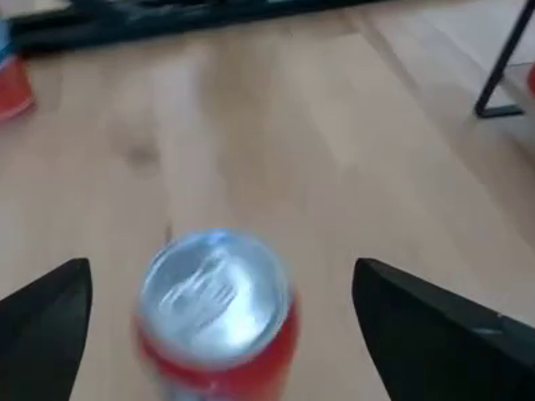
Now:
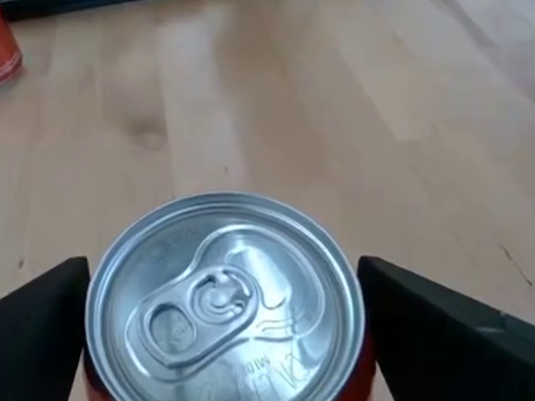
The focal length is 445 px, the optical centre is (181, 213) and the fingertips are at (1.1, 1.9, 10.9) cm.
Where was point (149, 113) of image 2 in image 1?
[143, 142]
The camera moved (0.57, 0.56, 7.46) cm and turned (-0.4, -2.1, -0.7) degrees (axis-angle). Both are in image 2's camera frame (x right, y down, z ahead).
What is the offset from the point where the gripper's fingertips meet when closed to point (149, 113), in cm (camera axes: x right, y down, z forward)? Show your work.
Match in image 1: (143, 142)
Lens distortion: small
With the camera's turn undone = (143, 142) rotated by (0.4, 2.1, 0.7) degrees = (160, 139)
Parallax in y = 139 - 113 = 26 px
Pixels from centre = 139 - 213 = -74 px
Depth = (focal length * move down - pixels from centre * move ahead) / parallax = (445 * 0.56 - (-74) * 7.46) / 26 = (249.2 - (-552.04)) / 26 = 801.24 / 26 = 30.8 cm
Right of the camera = (x - centre x) * depth / focal length = (149 - 181) * 30.8 / 445 = -2.2 cm
Down from the camera = (y - centre y) * depth / focal length = (113 - 213) * 30.8 / 445 = -6.9 cm
Offset = (right, down, depth) - fingertips = (-2.2, -6.9, 30.8) - (1.1, 1.9, 10.9) = (-3.3, -8.8, 19.9) cm
If I closed now, would that point be between the fingertips? no
